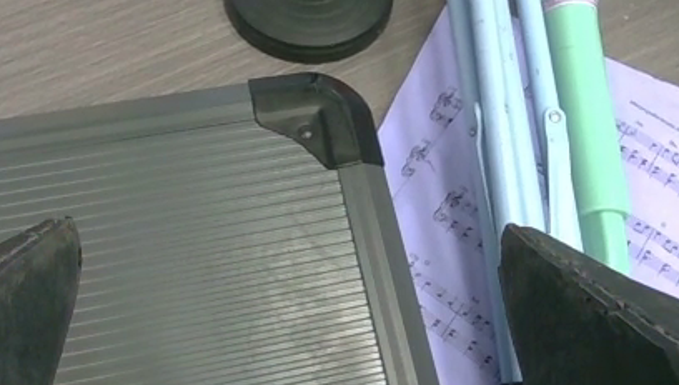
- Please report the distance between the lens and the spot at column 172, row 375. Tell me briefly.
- Estimated at 256 millimeters.
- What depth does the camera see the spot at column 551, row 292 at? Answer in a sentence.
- I'd say 121 millimeters.
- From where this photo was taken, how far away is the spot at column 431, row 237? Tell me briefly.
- Maybe 401 millimeters.
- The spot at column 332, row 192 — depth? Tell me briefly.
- Maybe 284 millimeters.
